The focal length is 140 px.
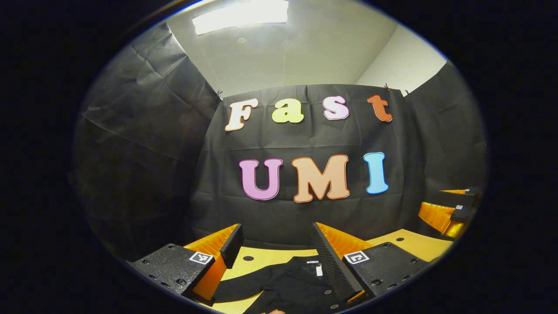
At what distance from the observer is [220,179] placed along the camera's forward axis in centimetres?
90.9

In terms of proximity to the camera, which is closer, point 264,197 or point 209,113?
point 264,197

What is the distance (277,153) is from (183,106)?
0.704 m

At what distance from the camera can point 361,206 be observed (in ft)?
2.160

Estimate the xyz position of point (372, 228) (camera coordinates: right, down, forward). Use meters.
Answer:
(0.572, 0.488, 0.597)

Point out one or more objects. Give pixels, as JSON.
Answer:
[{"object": "desk", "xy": [418, 244]}, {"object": "black garment", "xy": [297, 284]}]

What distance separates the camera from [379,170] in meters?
0.672

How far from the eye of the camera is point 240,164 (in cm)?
90.0

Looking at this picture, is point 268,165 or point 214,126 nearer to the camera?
point 268,165

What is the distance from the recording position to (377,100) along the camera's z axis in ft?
2.458

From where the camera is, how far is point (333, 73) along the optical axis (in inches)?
64.19

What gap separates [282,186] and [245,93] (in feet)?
3.302

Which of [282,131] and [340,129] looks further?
[282,131]

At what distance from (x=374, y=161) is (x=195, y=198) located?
1228mm

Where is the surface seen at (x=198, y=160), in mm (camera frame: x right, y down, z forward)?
(-615, 18, 928)

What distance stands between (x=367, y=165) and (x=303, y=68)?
6.172ft

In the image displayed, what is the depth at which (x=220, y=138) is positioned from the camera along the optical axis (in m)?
1.028

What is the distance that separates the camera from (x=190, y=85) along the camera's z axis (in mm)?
654
